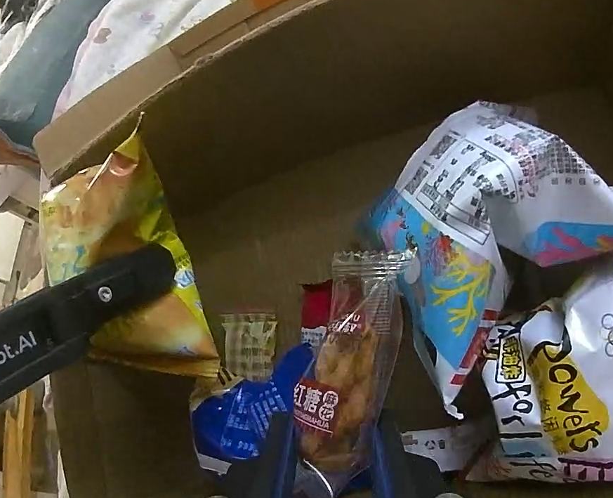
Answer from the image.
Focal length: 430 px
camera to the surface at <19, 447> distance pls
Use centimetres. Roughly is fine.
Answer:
Approximately 112 cm.
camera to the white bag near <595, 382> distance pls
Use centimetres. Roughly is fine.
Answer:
Approximately 9 cm.
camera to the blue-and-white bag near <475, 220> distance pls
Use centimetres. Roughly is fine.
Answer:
Approximately 11 cm.
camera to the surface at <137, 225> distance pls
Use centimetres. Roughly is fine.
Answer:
Approximately 16 cm.
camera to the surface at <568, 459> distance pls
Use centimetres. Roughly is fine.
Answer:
Approximately 10 cm.
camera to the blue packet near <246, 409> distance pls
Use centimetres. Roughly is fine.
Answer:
Approximately 18 cm.
